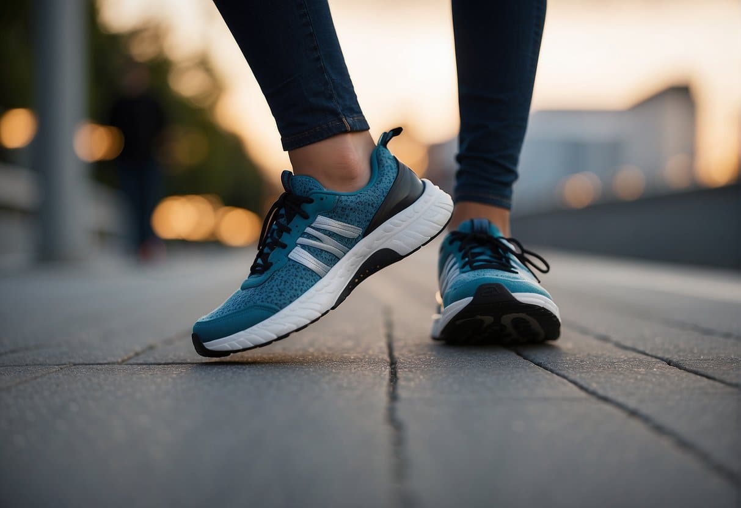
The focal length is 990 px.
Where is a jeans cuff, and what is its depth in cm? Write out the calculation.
Pixel: (324, 132)
Edge pixels: (282, 143), (365, 120)
Apparent size = √((365 − 282)² + (143 − 120)²) = 86 px
Physical size ≈ 7.7 cm
Distance from the camera = focal length × physical size / apparent size = 990 × 7.7 / 86 = 88.6 cm
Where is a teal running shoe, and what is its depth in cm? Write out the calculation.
Pixel: (324, 251)
Edge pixels: (195, 347), (428, 181)
Apparent size = √((428 − 195)² + (347 − 181)²) = 286 px
Physical size ≈ 26.2 cm
Distance from the camera = focal length × physical size / apparent size = 990 × 26.2 / 286 = 90.7 cm
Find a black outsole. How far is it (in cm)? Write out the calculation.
Pixel: (349, 289)
Edge pixels: (202, 355), (451, 215)
Apparent size = √((451 − 202)² + (355 − 215)²) = 286 px
Physical size ≈ 26.8 cm
Distance from the camera = focal length × physical size / apparent size = 990 × 26.8 / 286 = 92.8 cm
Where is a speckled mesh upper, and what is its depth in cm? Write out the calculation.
Pixel: (298, 272)
Edge pixels: (198, 320), (396, 160)
Apparent size = √((396 − 198)² + (320 − 160)²) = 255 px
Physical size ≈ 23.1 cm
Distance from the camera = focal length × physical size / apparent size = 990 × 23.1 / 255 = 89.7 cm
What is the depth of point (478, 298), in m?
0.895
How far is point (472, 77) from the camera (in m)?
0.991
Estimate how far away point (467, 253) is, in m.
0.963
